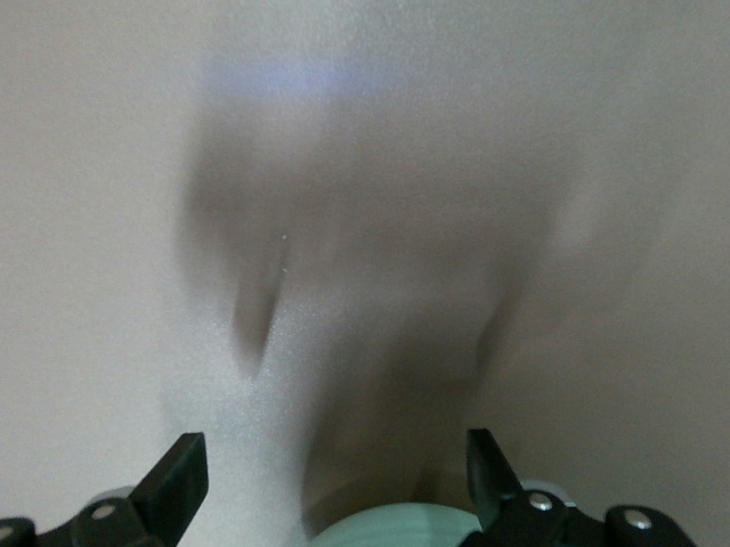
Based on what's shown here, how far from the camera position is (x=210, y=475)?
187mm

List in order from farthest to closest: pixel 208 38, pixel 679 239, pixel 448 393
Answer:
1. pixel 448 393
2. pixel 679 239
3. pixel 208 38

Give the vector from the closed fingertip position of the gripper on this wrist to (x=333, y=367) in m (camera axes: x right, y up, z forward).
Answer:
(-0.002, 0.025, 0.001)

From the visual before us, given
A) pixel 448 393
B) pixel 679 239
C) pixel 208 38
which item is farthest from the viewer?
pixel 448 393

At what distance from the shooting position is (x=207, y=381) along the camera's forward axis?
0.553 feet

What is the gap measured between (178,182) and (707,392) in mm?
204

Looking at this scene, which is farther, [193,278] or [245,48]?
[193,278]

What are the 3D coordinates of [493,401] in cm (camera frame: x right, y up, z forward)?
(4.8, -4.9, 17.0)

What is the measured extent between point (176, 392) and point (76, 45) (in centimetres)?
12.1

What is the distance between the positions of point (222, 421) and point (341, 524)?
0.205 ft

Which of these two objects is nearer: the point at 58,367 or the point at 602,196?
the point at 602,196

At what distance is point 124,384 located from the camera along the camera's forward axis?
6.68 inches

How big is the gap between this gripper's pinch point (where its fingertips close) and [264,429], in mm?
34

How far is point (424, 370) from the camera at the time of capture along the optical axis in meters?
0.165

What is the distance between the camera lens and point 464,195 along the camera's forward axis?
14.0 cm

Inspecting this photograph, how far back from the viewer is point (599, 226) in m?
0.143

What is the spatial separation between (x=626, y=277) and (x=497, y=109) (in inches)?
2.87

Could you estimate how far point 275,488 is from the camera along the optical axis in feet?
0.621

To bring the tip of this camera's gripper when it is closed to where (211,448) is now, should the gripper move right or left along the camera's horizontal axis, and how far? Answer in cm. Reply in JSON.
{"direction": "left", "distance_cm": 5.4}

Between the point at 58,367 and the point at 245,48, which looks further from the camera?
the point at 58,367

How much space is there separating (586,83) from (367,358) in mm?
113

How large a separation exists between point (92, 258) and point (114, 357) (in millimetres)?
40

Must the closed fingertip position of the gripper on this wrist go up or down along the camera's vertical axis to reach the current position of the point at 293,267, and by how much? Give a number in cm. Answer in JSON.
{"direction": "up", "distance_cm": 6.2}

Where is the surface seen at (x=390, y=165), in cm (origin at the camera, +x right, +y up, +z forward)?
(0.7, 3.4, 13.7)

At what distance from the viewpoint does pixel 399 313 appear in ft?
0.513

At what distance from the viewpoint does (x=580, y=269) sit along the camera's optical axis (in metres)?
0.149

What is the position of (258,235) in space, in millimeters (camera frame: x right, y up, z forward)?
(-36, 13, 146)
